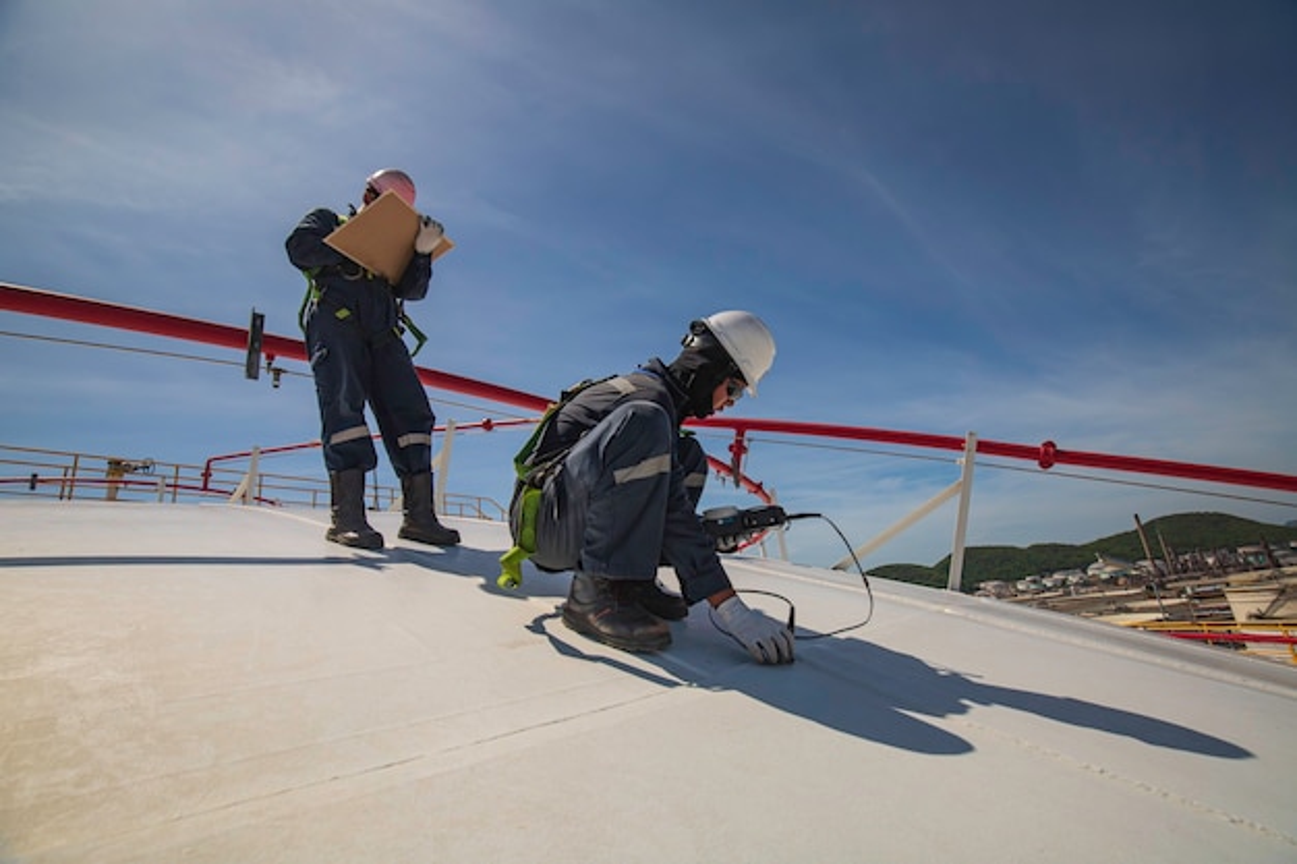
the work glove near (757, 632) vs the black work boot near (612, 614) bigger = black work boot
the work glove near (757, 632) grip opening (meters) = 0.09
